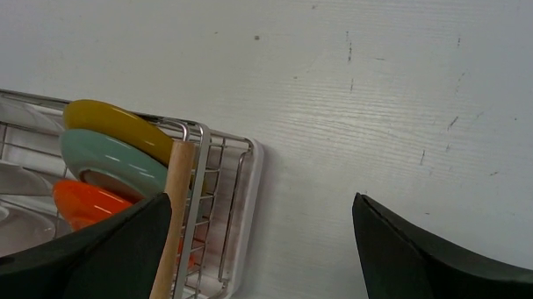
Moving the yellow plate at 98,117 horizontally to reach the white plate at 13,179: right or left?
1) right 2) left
2)
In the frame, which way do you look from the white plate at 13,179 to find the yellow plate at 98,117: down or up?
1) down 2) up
2)
